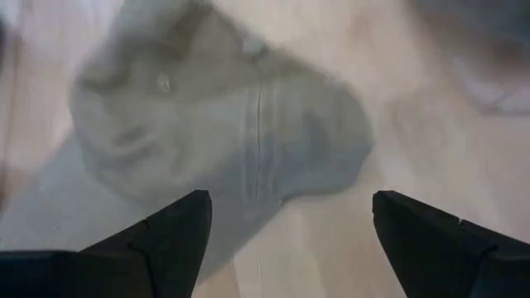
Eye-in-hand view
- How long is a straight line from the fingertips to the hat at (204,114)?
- 60 millimeters
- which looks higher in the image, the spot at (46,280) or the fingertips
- the fingertips
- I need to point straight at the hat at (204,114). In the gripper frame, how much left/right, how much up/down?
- left by 41 millimeters; up by 26 millimeters
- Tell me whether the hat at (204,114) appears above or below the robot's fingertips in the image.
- above
